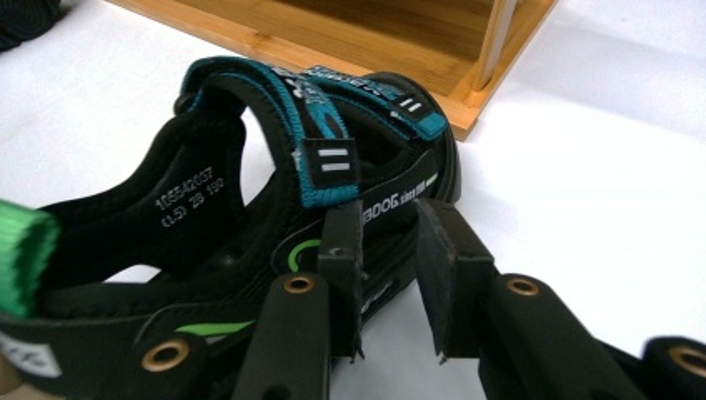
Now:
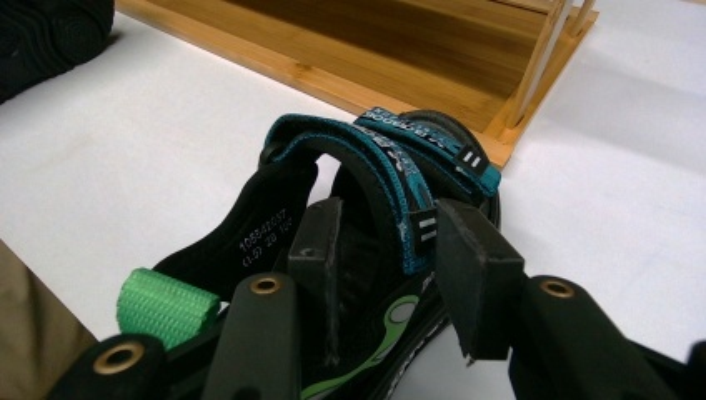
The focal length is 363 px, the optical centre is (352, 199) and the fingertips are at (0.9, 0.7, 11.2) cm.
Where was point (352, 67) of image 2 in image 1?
[314, 35]
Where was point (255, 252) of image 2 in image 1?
[177, 212]
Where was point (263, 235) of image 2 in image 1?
[187, 194]
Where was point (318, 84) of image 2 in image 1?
[277, 53]
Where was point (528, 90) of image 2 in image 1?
[492, 50]
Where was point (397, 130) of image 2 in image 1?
[329, 82]
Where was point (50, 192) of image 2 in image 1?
out of view
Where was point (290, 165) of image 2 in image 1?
[205, 115]
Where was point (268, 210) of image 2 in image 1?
[189, 167]
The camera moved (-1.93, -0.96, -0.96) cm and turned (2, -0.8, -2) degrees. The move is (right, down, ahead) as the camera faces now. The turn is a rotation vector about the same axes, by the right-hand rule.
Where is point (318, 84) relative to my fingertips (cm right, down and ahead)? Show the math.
Same point in image 1: (277, 53)
Lens distortion: small
Corrected for the turn = (277, 53) rotated by (-2, 0.8, 2) degrees = (288, 66)
Shift in x = 288 - 318 = -30 px
Pixels from centre = 288 - 352 = -64 px
Depth = (focal length * move right - pixels from centre * move ahead) / shift = (363 * (-1.93) - (-64) * (-0.96)) / (-30) = (-700.59 - 61.44) / (-30) = -762.03 / (-30) = 25.4 cm
Right of the camera = (x - centre x) * depth / focal length = (318 - 352) * 25.4 / 363 = -2.4 cm
Down from the camera = (y - centre y) * depth / focal length = (84 - 199) * 25.4 / 363 = -8.0 cm
Offset = (right, down, depth) - fingertips = (-2.4, -8.0, 25.4) - (0.9, 0.7, 11.2) = (-3.3, -8.7, 14.2) cm
If I closed now, would that point be between the fingertips? no
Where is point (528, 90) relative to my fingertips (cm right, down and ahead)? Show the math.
Same point in image 1: (492, 50)
Lens distortion: small
Corrected for the turn = (492, 50) rotated by (-2, 0.8, 2) degrees = (501, 69)
Shift in x = 501 - 528 = -27 px
Pixels from centre = 501 - 352 = 149 px
Depth = (focal length * move right - pixels from centre * move ahead) / shift = (363 * (-1.93) - 149 * (-0.96)) / (-27) = (-700.59 - (-143.04)) / (-27) = -557.55 / (-27) = 20.6 cm
Right of the camera = (x - centre x) * depth / focal length = (528 - 352) * 20.6 / 363 = 10.0 cm
Down from the camera = (y - centre y) * depth / focal length = (90 - 199) * 20.6 / 363 = -6.2 cm
Offset = (right, down, depth) - fingertips = (10.0, -6.2, 20.6) - (0.9, 0.7, 11.2) = (9.1, -6.9, 9.4) cm
If I closed now, would that point be between the fingertips? no
